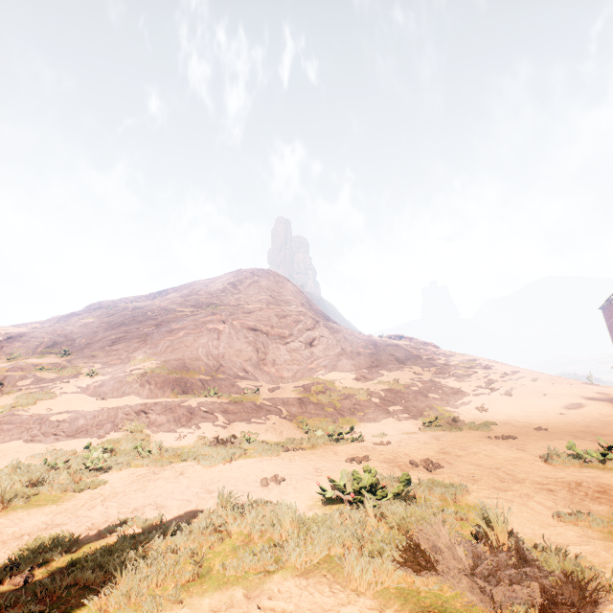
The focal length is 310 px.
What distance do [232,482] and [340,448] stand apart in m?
4.48

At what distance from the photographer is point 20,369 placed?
19.1 meters

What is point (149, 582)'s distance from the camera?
267 centimetres

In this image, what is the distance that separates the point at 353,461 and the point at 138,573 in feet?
19.1

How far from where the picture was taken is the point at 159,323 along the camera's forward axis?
28.3 m

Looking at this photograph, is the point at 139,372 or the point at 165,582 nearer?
the point at 165,582

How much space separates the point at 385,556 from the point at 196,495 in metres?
3.89

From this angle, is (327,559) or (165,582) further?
(327,559)

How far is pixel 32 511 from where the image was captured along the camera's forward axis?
16.3ft

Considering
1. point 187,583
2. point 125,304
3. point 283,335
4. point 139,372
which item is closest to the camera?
point 187,583

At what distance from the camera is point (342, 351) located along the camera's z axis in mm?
25062

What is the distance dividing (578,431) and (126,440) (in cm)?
1647

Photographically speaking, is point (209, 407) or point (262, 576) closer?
point (262, 576)

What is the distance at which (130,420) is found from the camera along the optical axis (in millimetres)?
12742

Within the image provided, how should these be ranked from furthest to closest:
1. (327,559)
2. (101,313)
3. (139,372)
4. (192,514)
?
(101,313) > (139,372) > (192,514) > (327,559)

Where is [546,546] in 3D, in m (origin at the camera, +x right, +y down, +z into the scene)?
(2.51, 2.51, 3.20)

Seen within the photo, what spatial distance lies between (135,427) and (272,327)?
48.8ft

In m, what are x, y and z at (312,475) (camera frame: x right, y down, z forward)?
(0.13, 3.60, 6.53)

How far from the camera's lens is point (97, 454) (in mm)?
9312

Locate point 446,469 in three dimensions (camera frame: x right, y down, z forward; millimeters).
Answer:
(2954, 3438, 6453)

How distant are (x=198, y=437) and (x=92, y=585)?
31.0 ft

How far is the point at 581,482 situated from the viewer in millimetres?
5230

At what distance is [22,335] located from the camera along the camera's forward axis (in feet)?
92.1
